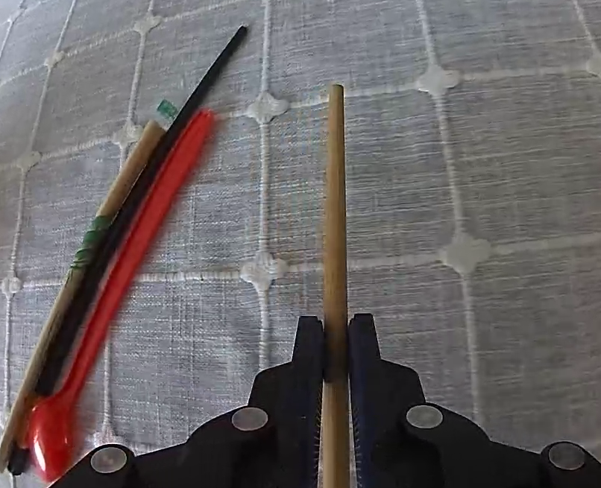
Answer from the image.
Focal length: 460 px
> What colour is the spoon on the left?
The spoon is red.
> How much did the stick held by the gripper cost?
The photo can't show what the stick cost, so I can't tell.
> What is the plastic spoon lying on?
A checked cloth
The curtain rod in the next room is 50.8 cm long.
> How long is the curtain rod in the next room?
The curtain rod is 50.8 cm long.
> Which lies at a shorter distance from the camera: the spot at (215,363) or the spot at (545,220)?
spot at (545,220)
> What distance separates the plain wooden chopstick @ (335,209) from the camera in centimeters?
13.4
